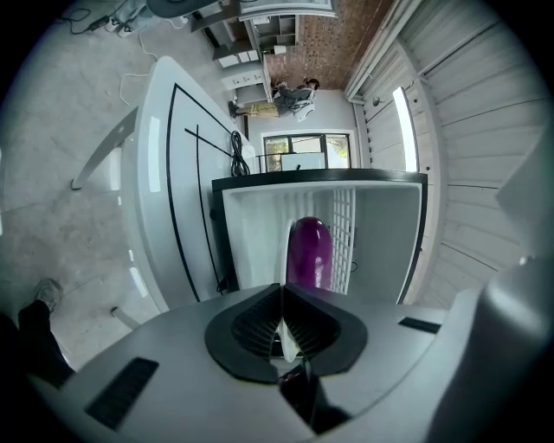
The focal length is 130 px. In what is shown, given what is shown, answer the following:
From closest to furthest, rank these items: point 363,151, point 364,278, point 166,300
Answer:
point 166,300 < point 364,278 < point 363,151

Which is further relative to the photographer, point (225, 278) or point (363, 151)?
point (363, 151)

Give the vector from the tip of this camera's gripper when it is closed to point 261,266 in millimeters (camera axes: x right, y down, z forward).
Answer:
(-73, 127, 388)

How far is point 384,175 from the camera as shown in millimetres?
210

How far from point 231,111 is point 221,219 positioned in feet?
9.645

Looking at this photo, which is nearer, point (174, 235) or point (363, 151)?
point (174, 235)

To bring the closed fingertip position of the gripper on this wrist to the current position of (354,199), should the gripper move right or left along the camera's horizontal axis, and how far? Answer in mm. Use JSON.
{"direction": "right", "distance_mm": 160}

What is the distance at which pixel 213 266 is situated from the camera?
28.2 cm

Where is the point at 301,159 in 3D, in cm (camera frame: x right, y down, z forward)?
(45.8, -122.0, 241.7)

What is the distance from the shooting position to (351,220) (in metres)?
0.284

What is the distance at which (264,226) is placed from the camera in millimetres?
481

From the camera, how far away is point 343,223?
0.337 meters

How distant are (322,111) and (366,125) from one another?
3.919ft

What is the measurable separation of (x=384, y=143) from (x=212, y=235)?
3.446m

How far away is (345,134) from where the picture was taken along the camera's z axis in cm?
295.5

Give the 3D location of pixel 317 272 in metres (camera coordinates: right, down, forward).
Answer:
(0.036, 0.048, 0.115)

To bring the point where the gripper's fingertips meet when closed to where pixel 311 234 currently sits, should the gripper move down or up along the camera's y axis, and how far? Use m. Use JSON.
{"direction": "up", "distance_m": 0.041}

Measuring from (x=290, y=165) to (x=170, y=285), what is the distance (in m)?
2.621

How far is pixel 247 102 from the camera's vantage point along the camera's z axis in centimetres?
231.6

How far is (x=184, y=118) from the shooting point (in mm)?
181

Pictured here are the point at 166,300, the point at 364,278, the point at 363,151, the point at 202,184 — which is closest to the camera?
the point at 166,300

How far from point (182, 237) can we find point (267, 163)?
10.938 ft

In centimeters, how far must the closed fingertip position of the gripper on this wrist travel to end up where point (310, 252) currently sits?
3.3

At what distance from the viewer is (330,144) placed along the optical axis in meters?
3.093

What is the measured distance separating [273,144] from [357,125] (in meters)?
2.256

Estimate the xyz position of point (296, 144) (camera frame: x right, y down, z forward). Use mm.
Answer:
(480, -2041, 3178)

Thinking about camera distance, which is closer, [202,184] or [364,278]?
[202,184]
